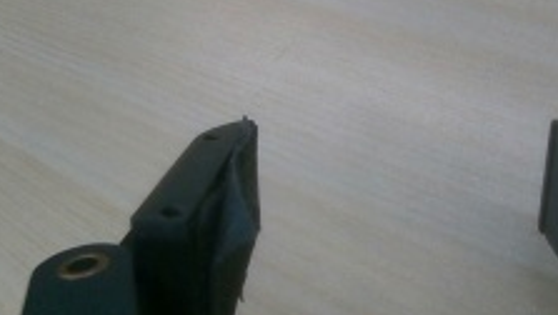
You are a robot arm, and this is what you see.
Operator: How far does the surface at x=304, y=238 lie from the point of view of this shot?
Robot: ~14.5 centimeters
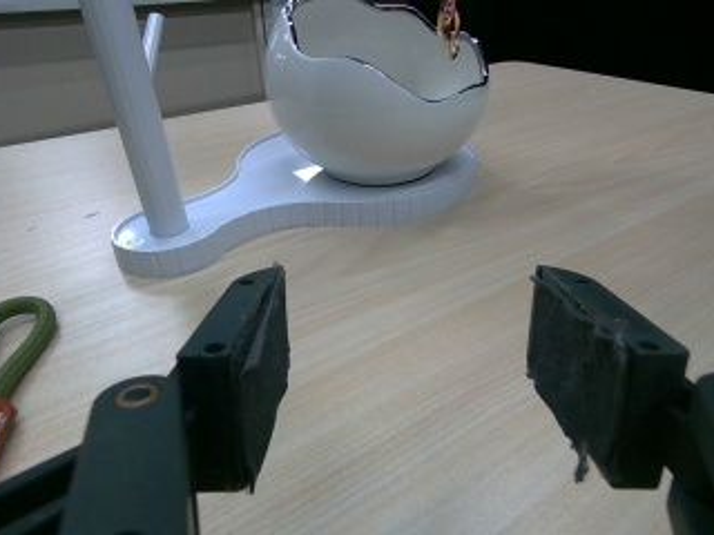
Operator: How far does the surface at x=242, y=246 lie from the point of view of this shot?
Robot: ~26.5 centimeters
